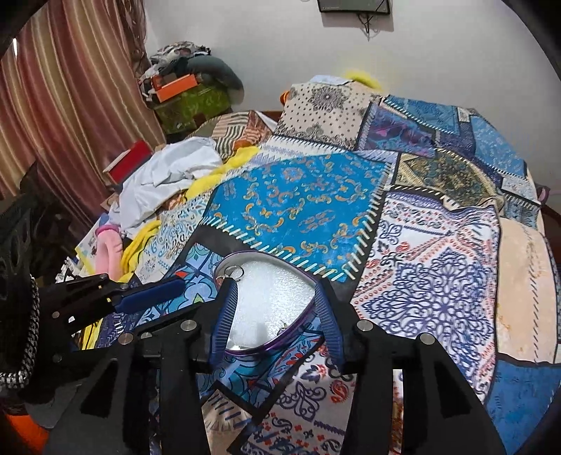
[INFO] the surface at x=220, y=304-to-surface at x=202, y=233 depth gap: 17.5 cm
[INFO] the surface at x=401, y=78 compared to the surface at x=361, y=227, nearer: the surface at x=361, y=227
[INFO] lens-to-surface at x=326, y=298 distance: 10.1 cm
